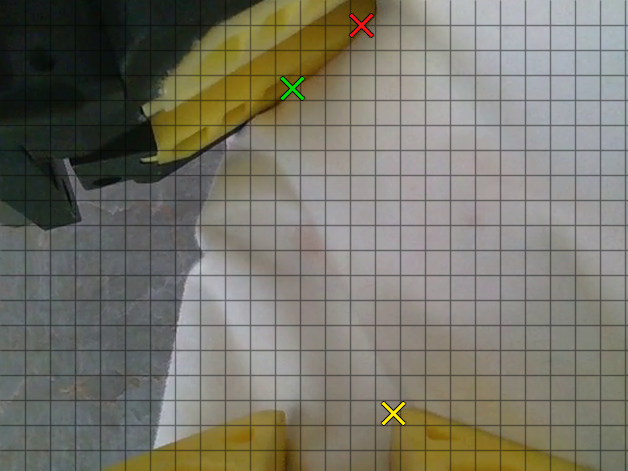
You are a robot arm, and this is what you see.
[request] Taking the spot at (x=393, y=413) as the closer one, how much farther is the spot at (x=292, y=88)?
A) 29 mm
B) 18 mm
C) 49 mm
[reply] A
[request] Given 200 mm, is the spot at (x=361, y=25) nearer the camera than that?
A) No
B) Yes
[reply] B
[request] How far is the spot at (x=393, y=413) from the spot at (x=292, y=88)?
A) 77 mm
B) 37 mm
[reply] A
